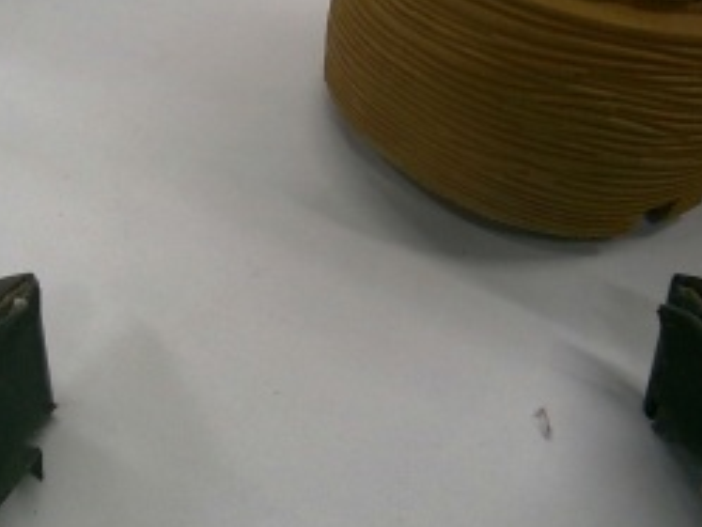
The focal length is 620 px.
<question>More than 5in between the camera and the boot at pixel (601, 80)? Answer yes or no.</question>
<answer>No</answer>
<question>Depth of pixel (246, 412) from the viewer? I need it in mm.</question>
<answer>Estimated at 94mm.</answer>
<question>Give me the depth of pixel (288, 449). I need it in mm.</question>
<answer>Its depth is about 92mm.</answer>
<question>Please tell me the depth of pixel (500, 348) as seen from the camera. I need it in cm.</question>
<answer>The camera is 10.5cm from pixel (500, 348).</answer>
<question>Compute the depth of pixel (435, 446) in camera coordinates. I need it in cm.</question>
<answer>Around 9.4cm.</answer>
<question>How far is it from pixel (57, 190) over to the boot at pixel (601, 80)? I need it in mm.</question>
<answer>Straight line: 101mm.</answer>
